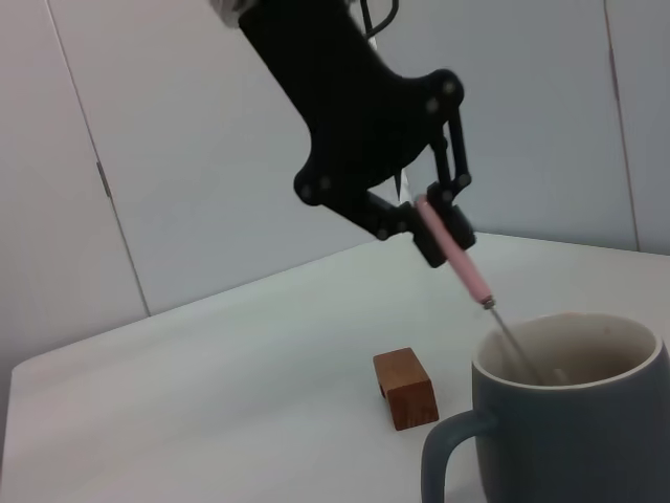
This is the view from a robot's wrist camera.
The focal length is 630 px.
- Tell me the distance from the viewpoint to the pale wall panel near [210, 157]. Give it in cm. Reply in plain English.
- The camera's distance to the pale wall panel near [210, 157] comes out to 90.1 cm.
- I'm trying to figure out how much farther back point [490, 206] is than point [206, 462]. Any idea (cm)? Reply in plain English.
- Relative to point [206, 462], point [490, 206] is further back by 41.0 cm.
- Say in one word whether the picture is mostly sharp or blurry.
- Sharp
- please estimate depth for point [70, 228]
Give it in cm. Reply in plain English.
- The depth of point [70, 228] is 84.9 cm.
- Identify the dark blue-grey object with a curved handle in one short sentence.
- It is a mug.
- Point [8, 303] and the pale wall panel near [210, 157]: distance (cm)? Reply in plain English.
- The straight-line distance between point [8, 303] and the pale wall panel near [210, 157] is 32.6 cm.
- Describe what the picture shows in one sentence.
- A black robot gripper holds a pink-handled tool with its thin metal end in a dark blue-grey mug, beside a small brown block on a white table.
